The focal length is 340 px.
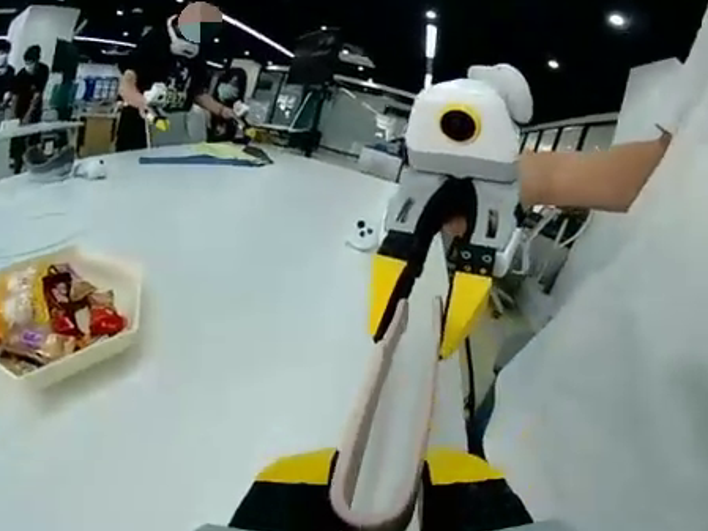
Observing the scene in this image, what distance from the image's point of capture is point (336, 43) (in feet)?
4.927

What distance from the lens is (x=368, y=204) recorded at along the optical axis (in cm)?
100.6

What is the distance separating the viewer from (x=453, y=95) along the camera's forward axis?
0.587 feet

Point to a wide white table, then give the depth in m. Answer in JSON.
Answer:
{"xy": [171, 426], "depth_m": 0.188}

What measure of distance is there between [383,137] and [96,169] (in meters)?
5.683

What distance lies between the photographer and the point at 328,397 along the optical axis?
262mm

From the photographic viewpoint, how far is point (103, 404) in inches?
7.03

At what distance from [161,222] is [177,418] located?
0.399 m

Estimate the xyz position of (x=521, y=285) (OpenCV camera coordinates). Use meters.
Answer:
(1.472, 0.161, 2.684)

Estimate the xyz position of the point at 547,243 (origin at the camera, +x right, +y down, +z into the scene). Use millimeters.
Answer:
(1672, -221, 2544)

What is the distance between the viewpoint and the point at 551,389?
214mm

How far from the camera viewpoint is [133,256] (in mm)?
376

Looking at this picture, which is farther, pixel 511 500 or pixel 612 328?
pixel 612 328

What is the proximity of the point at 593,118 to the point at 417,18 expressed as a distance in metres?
2.801

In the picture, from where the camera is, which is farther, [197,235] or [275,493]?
[197,235]

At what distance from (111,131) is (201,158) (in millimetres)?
3659

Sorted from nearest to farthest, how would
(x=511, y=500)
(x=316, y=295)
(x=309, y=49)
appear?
(x=511, y=500), (x=316, y=295), (x=309, y=49)

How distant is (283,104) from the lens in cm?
557.4
